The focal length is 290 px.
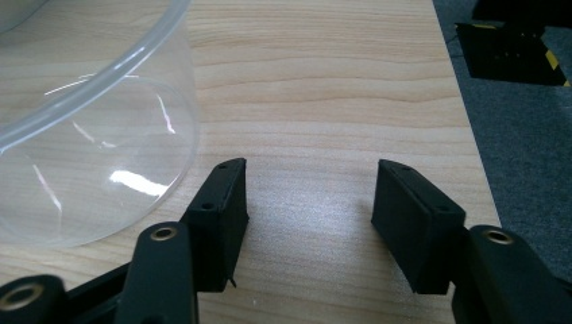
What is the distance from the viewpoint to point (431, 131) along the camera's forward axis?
13.2 cm

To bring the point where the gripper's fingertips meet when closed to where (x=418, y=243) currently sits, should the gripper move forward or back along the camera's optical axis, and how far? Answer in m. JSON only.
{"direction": "back", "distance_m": 0.043}

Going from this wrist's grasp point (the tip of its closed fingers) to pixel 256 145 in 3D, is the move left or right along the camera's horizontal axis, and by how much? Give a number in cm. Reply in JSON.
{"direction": "left", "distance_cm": 2.1}

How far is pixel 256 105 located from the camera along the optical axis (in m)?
0.139

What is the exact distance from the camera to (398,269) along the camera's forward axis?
101 millimetres

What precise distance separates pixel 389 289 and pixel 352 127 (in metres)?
0.068

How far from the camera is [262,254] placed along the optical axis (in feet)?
0.340

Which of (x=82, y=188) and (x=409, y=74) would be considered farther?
(x=409, y=74)

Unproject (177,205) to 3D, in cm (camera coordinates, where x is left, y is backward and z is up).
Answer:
(4.2, -11.3, -1.7)

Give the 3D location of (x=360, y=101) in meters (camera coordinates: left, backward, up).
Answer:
(-0.036, -0.141, 0.029)

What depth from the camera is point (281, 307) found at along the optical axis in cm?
9.5

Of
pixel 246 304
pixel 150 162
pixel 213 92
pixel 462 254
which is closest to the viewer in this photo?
pixel 462 254

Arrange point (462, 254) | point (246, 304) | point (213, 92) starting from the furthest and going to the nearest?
1. point (213, 92)
2. point (246, 304)
3. point (462, 254)

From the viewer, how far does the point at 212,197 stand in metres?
0.073

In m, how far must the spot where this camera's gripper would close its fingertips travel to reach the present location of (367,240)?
0.031

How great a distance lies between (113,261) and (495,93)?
1275 millimetres

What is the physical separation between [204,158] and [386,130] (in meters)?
0.081

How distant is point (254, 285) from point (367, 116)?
0.087 meters

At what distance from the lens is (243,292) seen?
0.097m

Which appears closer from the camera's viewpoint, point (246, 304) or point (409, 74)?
point (246, 304)

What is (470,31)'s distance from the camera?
1.194m

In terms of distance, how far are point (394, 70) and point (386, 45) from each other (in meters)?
0.020

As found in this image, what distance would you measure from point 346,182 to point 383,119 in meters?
0.039

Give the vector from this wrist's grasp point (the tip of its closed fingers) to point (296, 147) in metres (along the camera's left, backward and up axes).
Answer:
(0.004, -0.014, 0.013)

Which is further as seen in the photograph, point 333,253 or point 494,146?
point 494,146

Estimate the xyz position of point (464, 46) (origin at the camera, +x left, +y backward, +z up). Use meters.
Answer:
(-0.709, -1.151, 0.455)

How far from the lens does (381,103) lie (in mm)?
140
